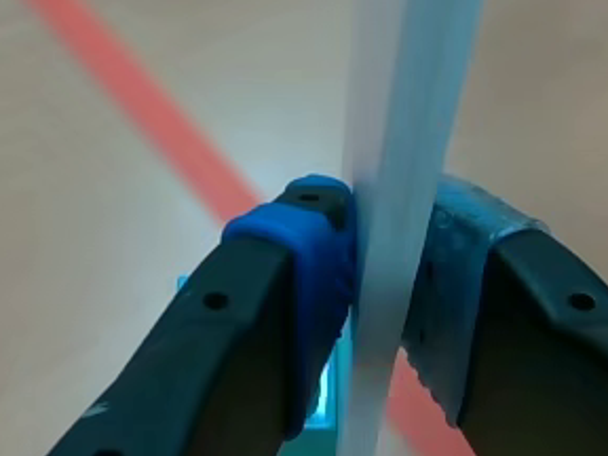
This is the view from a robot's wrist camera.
What depth does the camera see the spot at pixel (469, 140) at? Roughly is fine.
Answer: In camera coordinates, the spot at pixel (469, 140) has a depth of 13 in.
What's the length of the vector from the spot at pixel (469, 140) to the spot at pixel (275, 319)? Roughly is fine.
Answer: As the crow flies, the spot at pixel (469, 140) to the spot at pixel (275, 319) is 10 in.
Find the distance between the spot at pixel (180, 96) and the camera. Roughly is fine.
Answer: The camera sees the spot at pixel (180, 96) at a depth of 13 in.
Depth of the spot at pixel (275, 319) from the viewer? Roughly is fine.
Answer: The spot at pixel (275, 319) appears at a camera distance of 4 in.
From where this photo was taken, how far away is the spot at pixel (3, 167)? Roughly is fine.
Answer: From where the picture was taken, the spot at pixel (3, 167) is about 12 in away.
